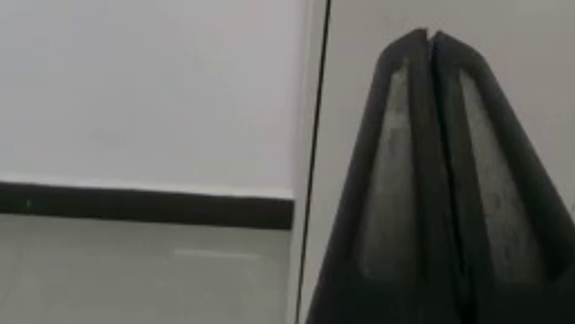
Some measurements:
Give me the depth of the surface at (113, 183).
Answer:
Estimated at 1150 millimetres.
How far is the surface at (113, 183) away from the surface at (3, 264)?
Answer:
Close to 195 millimetres.
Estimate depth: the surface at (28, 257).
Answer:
Somewhere near 1162 millimetres.
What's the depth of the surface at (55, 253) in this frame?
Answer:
Looks like 1168 millimetres.
